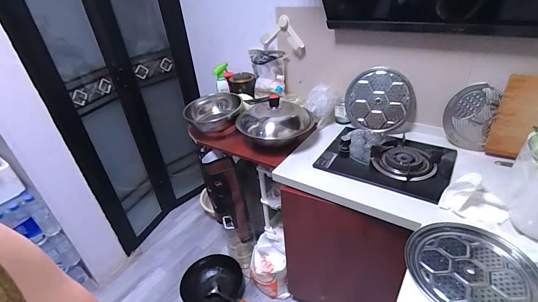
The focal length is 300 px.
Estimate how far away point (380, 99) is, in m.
1.251
